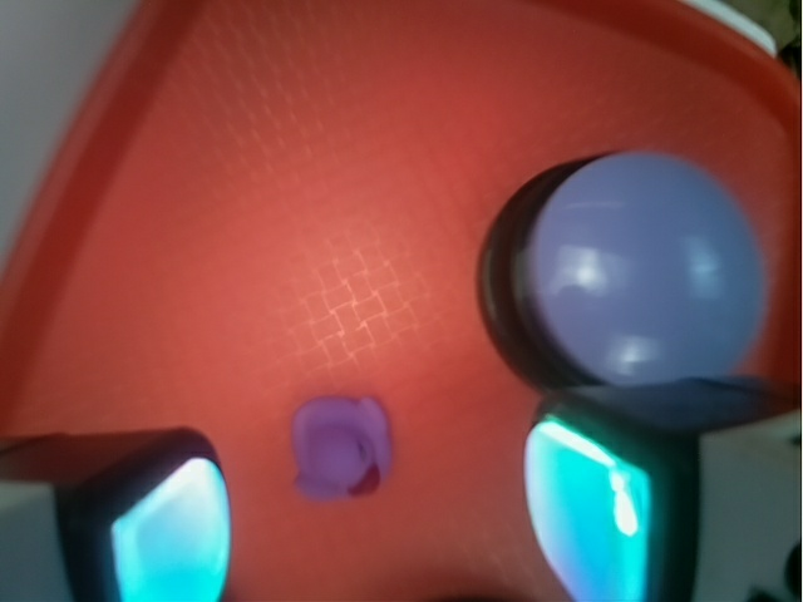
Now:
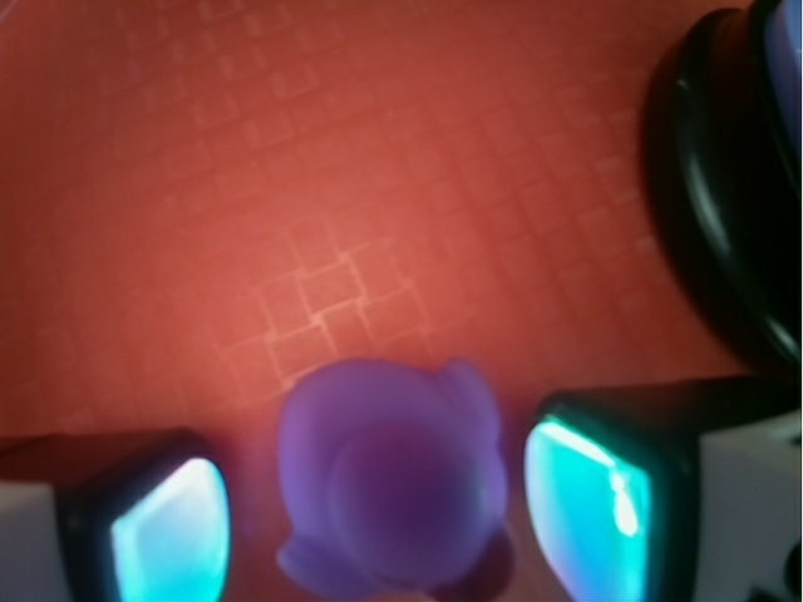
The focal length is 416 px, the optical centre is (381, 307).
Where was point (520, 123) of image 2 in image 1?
[421, 249]
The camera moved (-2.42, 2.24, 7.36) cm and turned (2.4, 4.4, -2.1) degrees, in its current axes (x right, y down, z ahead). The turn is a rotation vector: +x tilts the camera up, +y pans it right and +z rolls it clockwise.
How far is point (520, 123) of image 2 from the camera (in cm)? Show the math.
Same point in image 1: (421, 249)
Lens distortion: small
Corrected for the turn = (421, 249) rotated by (-2.4, -4.4, 2.1) degrees = (391, 268)
Disparity in y = 268 - 123 = 145 px
Pixels from centre = 268 - 307 = -39 px
Depth = (focal length · move down - pixels from centre · move ahead) / disparity = (416 · 2.24 - (-39) · 7.36) / 145 = (931.84 - (-287.04)) / 145 = 1218.88 / 145 = 8.4 cm
